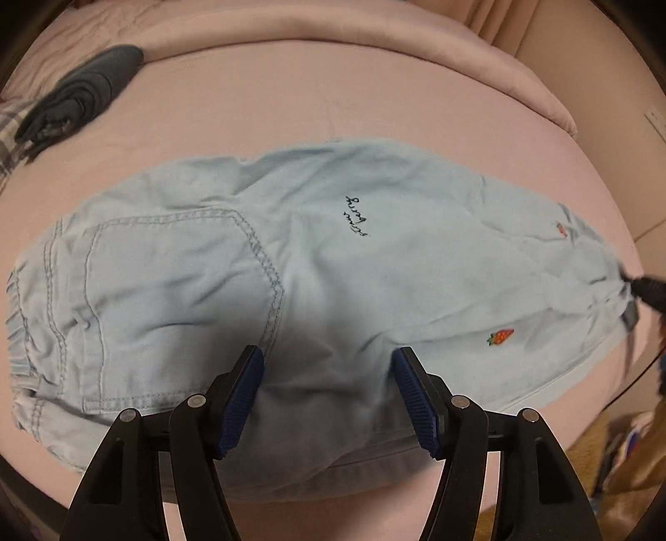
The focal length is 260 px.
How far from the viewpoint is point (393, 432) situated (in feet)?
0.363

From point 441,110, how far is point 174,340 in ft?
1.206

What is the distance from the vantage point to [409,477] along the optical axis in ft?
0.343

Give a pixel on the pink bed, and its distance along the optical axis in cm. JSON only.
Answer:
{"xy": [333, 104], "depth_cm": 22.3}

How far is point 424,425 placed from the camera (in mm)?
73

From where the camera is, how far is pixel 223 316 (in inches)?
4.65

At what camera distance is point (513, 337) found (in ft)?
0.474

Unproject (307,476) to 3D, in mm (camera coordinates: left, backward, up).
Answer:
(12, -96, -90)

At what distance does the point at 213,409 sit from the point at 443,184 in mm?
202

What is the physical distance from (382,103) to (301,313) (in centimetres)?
25.6

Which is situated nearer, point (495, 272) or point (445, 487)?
point (445, 487)

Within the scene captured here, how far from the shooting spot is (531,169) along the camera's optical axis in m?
0.248

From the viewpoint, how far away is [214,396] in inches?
2.98

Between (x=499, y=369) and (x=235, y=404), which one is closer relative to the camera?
(x=235, y=404)

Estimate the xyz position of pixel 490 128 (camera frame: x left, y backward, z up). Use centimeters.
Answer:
(-22.8, -27.2, 22.3)

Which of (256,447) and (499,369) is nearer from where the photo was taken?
(256,447)

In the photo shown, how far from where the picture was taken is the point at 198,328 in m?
0.114

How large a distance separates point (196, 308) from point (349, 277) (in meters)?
0.081
